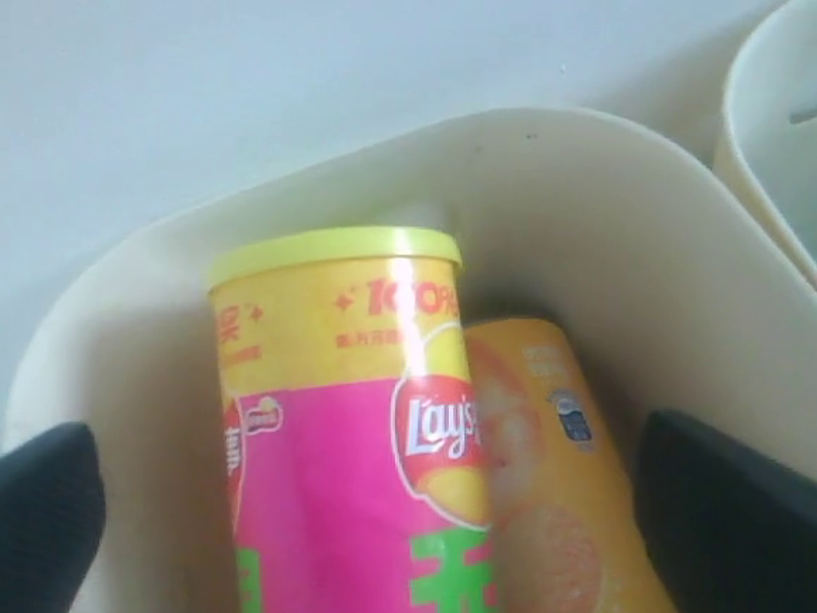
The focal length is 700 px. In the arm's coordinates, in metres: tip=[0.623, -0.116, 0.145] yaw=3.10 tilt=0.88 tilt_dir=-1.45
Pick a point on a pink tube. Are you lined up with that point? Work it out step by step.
Pink tube: at (332, 568)
Spot straight below the gripper: (410, 538)
Gap right in the picture ~ -0.017 m
Gap up in the picture ~ -0.006 m
Picture right, in the arm's axes = (cos(yaw), sin(yaw)) = (cos(3.10), sin(3.10)) = (-0.999, 0.042)
Picture up, in the arm's axes = (-sin(yaw), cos(yaw)) = (-0.042, -0.999)
Move = gap right * picture right + gap up * picture up = -0.017 * (-0.999, 0.042) + (-0.006) * (-0.042, -0.999) = (0.017, 0.005) m
Goal = tip + move = (0.623, -0.116) + (0.017, 0.005) = (0.640, -0.111) m
Length of the move = sqrt(0.017**2 + 0.005**2) = 0.018 m
Lined up (within 0.02 m)? 0.018 < 0.02, so yes
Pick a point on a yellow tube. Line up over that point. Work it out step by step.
Yellow tube: at (557, 538)
Spot straight below the gripper: (410, 538)
Gap right in the picture ~ 0.035 m
Gap up in the picture ~ 0.008 m
Picture right, in the arm's axes = (cos(yaw), sin(yaw)) = (cos(3.10), sin(3.10)) = (-0.999, 0.042)
Picture up, in the arm's axes = (-sin(yaw), cos(yaw)) = (-0.042, -0.999)
Move = gap right * picture right + gap up * picture up = 0.035 * (-0.999, 0.042) + 0.008 * (-0.042, -0.999) = (-0.035, -0.007) m
Goal = tip + move = (0.623, -0.116) + (-0.035, -0.007) = (0.588, -0.123) m
Length of the move = sqrt((-0.035)**2 + (-0.007)**2) = 0.036 m
Lined up already (within 0.02 m)? 0.036 >= 0.02, so no
